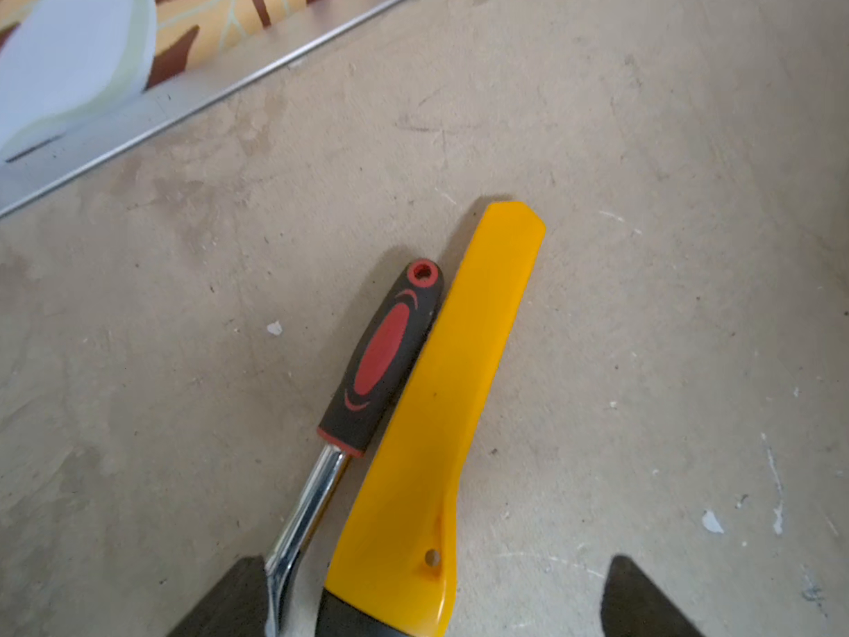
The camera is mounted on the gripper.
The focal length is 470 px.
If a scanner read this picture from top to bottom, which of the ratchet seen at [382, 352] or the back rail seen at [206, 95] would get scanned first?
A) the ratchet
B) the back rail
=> B
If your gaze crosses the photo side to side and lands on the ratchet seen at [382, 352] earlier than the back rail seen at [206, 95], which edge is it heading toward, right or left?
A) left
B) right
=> A
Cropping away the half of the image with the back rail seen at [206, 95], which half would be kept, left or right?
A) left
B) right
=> B
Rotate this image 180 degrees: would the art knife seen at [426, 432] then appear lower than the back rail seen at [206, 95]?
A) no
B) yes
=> A
